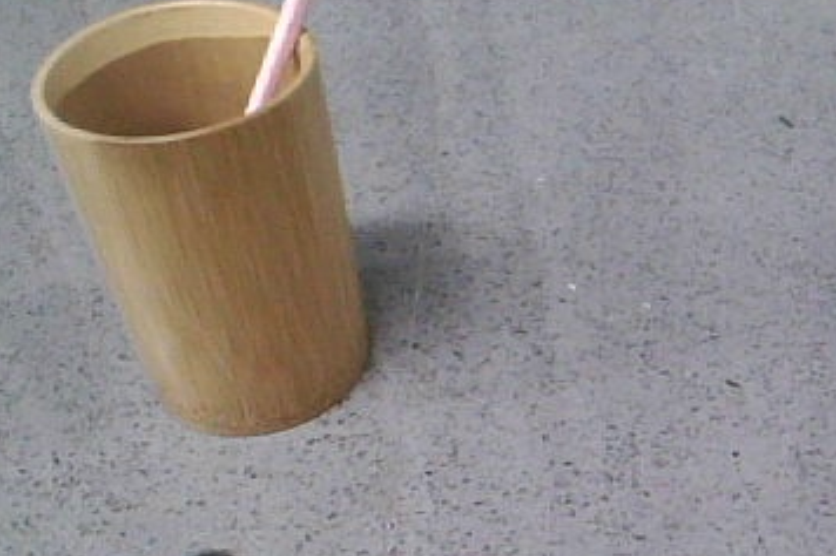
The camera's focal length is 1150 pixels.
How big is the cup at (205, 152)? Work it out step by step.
True size ≈ 14.6 cm
Endpoints: (145, 7), (315, 414)
Apparent size = √((315 - 145)² + (414 - 7)²) = 441 px
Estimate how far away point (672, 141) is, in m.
0.541
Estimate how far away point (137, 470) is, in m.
0.399
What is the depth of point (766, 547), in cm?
37.7
